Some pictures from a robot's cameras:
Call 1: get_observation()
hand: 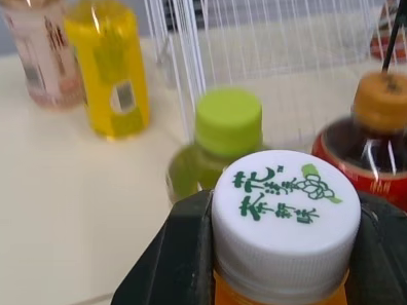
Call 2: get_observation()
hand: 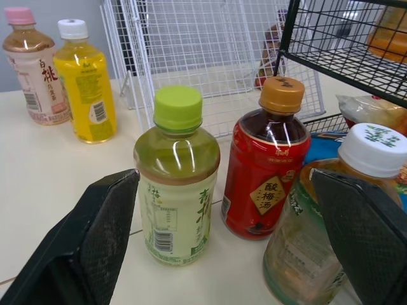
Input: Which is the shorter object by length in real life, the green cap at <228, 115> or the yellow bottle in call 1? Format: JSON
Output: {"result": "green cap"}
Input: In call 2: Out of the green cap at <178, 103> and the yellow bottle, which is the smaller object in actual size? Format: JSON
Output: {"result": "green cap"}
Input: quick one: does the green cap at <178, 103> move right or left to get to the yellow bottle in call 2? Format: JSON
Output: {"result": "left"}
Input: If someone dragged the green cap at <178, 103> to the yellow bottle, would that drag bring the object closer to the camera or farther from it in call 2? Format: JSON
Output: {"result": "farther"}
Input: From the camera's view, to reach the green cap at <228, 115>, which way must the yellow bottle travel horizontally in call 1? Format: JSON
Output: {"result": "right"}
